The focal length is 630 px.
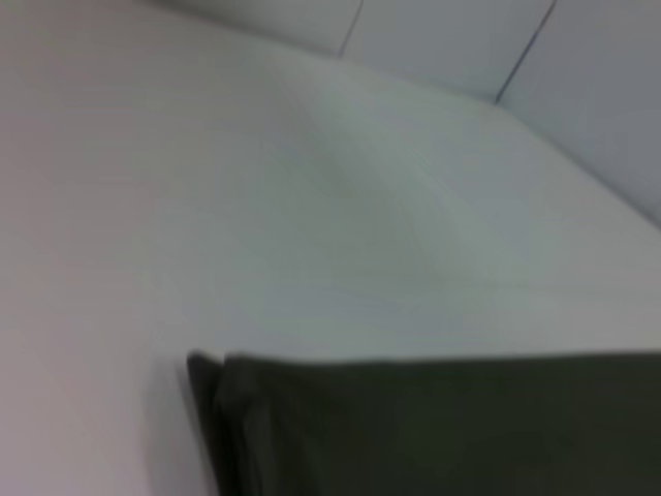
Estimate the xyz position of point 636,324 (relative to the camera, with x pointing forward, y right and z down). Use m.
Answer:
(0.639, 0.315, 0.074)

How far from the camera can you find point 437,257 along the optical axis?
576mm

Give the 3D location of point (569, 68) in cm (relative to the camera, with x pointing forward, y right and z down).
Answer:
(112.4, 43.6, -32.4)

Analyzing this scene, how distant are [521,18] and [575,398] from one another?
0.86 metres

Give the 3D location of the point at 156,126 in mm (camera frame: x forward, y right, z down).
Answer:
(567, -149, -112)

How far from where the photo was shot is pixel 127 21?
2.595 ft

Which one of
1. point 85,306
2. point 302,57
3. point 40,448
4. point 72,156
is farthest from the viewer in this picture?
point 302,57

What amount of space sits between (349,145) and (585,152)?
545mm

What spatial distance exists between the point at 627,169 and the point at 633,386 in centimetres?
61.0

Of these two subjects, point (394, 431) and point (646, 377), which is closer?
point (394, 431)

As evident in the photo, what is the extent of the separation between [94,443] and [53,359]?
0.173ft

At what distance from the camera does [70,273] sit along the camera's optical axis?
0.36 m

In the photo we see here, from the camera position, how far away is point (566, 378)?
482mm

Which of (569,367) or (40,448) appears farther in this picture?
(569,367)

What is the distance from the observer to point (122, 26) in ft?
2.50

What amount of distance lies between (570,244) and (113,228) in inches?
22.10

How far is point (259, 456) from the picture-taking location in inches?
11.85

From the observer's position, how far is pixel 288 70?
90.0cm

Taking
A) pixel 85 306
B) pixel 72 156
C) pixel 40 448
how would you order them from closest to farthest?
pixel 40 448 → pixel 85 306 → pixel 72 156

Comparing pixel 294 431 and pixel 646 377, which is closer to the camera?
pixel 294 431

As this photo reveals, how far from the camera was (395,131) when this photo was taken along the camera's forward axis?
0.86 metres

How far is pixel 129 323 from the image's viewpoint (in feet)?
1.13

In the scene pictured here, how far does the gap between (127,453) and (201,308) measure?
11.6 cm
